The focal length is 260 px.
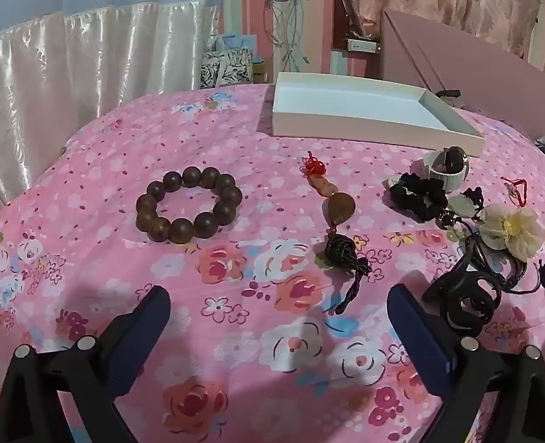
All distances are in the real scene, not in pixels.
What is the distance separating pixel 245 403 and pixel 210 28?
4.649 feet

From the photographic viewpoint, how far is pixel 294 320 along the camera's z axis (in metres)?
0.15

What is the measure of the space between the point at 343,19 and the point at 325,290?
1355 mm

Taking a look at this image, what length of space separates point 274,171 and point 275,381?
0.666 feet

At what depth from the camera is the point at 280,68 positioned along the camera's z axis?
119.0 centimetres

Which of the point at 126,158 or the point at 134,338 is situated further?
the point at 126,158

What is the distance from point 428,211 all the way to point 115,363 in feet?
0.80

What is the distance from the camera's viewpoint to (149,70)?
580 mm

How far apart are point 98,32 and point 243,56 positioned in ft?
1.96

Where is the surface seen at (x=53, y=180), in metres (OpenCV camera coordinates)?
(-0.284, -0.050, 0.253)

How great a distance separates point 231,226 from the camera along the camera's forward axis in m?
0.21

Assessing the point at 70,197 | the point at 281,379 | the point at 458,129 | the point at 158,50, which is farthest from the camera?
the point at 158,50

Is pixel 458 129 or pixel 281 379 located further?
pixel 458 129

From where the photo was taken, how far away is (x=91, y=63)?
36.0 cm

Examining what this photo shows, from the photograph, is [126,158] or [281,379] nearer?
[281,379]

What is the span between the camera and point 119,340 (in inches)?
2.65

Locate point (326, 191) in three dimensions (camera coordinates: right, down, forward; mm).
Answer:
(50, -28, 244)

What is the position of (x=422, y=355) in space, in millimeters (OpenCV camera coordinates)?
(51, 46, 72)

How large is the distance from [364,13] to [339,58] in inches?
11.42

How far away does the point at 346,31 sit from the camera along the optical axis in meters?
1.03

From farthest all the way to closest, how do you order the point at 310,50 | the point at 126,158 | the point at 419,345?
1. the point at 310,50
2. the point at 126,158
3. the point at 419,345

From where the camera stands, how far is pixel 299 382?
0.408 ft

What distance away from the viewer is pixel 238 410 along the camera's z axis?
11.2 cm
